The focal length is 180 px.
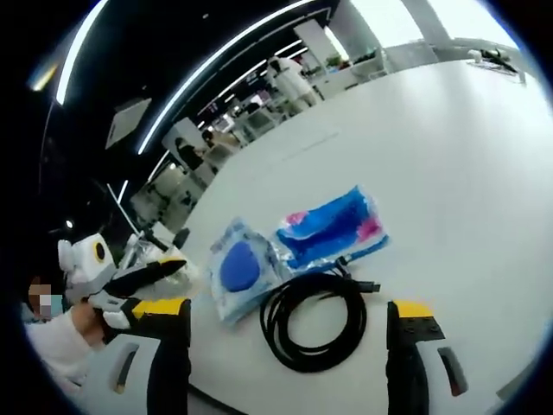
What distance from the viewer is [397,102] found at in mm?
390

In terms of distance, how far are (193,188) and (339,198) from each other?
4472 mm

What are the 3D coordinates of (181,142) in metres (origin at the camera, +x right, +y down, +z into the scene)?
(-2.069, -1.454, 2.984)

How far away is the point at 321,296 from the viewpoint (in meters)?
0.184

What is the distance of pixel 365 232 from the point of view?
0.201 m

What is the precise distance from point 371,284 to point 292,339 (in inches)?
4.11

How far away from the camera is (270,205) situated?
1.283ft

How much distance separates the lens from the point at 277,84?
218.2 cm

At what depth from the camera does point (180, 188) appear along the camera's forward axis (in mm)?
4106

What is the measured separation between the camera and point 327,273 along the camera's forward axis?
20.2 cm

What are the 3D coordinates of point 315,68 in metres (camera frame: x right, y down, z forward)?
(0.911, -4.404, 4.117)

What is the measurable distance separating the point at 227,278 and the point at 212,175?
11.703 feet

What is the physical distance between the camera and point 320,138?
48.9 cm

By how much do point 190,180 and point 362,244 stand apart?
14.658 feet

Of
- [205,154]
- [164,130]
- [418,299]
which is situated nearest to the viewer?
[418,299]

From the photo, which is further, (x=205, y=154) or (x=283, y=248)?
(x=205, y=154)

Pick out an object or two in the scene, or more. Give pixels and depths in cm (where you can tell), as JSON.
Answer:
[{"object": "blue pack", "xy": [333, 229], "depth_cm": 22.0}, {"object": "pad packet", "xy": [242, 270], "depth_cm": 27.8}, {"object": "cable", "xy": [313, 322]}]

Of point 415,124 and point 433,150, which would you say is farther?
point 415,124
